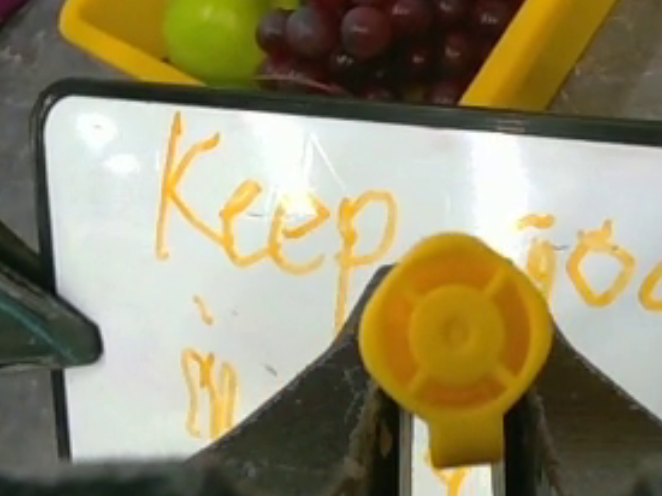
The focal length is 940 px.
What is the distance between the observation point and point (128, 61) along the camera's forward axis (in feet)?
1.45

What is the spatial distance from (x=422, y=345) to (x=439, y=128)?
0.505 feet

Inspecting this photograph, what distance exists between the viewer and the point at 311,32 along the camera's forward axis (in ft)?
1.23

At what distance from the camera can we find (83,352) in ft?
1.05

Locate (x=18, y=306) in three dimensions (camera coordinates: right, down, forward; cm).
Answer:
(-9.9, 1.8, 32.0)

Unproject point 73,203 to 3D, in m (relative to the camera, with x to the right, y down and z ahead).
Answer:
(-0.081, -0.015, 0.313)

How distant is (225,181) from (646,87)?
0.639 ft

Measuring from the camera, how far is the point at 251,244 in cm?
27.8

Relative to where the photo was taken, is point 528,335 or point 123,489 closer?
point 123,489

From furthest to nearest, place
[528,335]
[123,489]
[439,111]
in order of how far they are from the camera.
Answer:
1. [439,111]
2. [528,335]
3. [123,489]

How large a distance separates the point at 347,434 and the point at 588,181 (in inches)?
5.77

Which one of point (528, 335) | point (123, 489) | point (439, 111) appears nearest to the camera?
point (123, 489)

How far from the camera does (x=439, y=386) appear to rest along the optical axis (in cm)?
8.8

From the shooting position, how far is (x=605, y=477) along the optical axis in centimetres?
7.3

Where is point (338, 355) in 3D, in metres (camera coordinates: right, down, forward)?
(0.001, 0.012, 0.111)

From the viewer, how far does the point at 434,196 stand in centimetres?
24.1

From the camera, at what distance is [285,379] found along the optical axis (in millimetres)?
283

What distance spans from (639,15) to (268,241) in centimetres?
21.5

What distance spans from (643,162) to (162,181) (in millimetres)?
146

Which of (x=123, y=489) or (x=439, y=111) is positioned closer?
(x=123, y=489)

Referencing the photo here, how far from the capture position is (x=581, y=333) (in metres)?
0.23

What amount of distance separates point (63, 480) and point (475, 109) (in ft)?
0.67
